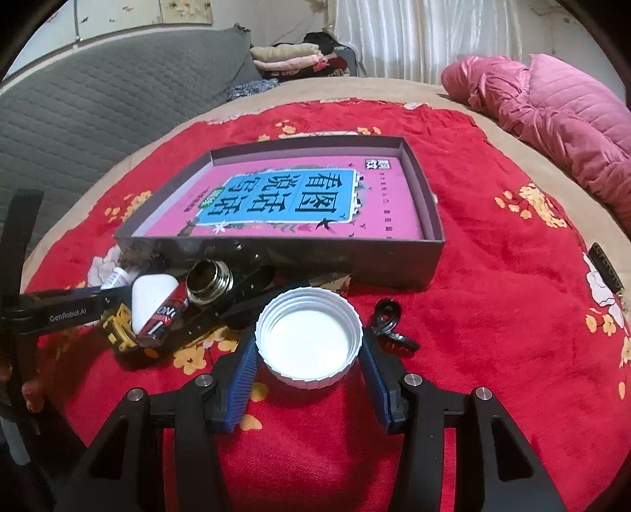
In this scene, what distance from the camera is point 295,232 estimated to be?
0.199 m

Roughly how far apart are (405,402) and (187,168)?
1.215ft

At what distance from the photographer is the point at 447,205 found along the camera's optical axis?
0.691 feet

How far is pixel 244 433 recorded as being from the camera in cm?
10.1

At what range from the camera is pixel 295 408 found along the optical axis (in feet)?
0.368

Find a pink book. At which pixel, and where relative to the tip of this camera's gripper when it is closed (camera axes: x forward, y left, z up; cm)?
(316, 205), offset (9.4, -0.3, 9.7)

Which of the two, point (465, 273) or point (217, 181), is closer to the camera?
point (465, 273)

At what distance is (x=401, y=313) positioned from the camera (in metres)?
0.135

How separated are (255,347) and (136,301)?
4.91 inches

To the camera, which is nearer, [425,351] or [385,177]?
[425,351]

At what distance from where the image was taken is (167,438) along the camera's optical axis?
3.64 inches

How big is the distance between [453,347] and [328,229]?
13.0cm

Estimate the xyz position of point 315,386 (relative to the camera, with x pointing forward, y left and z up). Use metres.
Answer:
(0.097, -0.002, -0.050)

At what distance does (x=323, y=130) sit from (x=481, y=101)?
65.8cm

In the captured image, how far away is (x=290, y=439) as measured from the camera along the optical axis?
9.9 centimetres

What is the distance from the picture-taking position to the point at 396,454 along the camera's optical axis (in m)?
0.087

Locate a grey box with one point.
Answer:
[430,221]

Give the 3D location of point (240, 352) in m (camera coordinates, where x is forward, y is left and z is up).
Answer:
(0.091, 0.029, -0.033)

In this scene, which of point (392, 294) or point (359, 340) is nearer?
point (359, 340)
